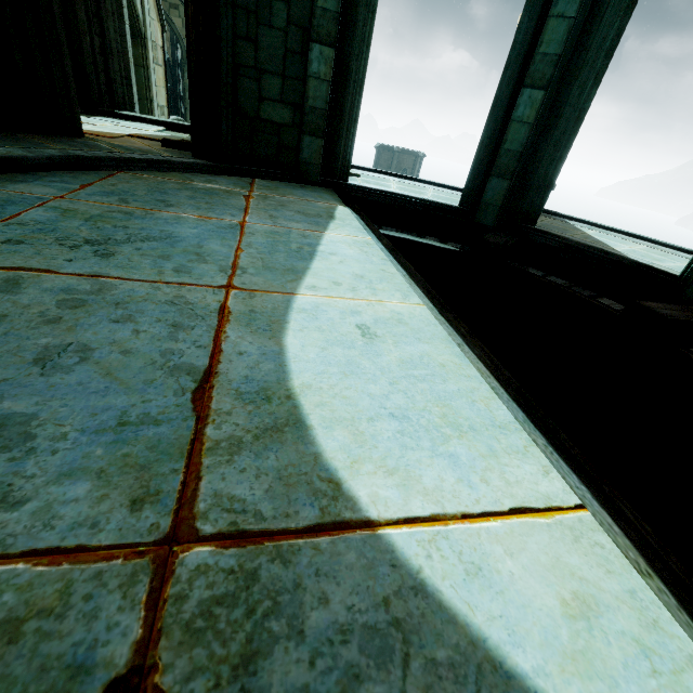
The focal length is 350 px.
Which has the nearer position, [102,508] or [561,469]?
[102,508]

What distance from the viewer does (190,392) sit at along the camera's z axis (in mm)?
1392

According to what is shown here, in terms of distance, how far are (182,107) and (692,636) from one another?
46.5m

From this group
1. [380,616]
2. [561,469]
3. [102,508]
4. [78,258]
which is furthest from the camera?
[78,258]

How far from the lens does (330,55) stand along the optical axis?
5.29 meters

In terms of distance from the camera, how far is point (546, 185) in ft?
18.5

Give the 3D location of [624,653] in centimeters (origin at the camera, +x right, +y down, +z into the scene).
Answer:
(71, 79, 89)

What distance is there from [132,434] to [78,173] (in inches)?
170

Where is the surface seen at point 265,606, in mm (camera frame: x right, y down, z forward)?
(-195, 629, 837)

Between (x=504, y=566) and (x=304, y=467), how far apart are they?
2.21 ft

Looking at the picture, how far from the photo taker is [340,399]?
1.52 metres

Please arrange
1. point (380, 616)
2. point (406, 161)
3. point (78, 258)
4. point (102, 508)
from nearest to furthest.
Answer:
1. point (380, 616)
2. point (102, 508)
3. point (78, 258)
4. point (406, 161)

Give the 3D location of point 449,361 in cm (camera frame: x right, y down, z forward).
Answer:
(58, 8, 196)

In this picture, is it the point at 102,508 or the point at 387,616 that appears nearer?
the point at 387,616

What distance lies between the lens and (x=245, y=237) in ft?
10.3

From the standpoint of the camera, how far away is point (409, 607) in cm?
89

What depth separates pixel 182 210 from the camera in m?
3.49

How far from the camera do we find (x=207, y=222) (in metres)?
3.31

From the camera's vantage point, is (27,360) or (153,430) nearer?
(153,430)

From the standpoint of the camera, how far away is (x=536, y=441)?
1780 mm

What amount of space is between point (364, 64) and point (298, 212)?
134 inches

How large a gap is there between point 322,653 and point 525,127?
260 inches

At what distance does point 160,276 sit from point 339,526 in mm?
1906
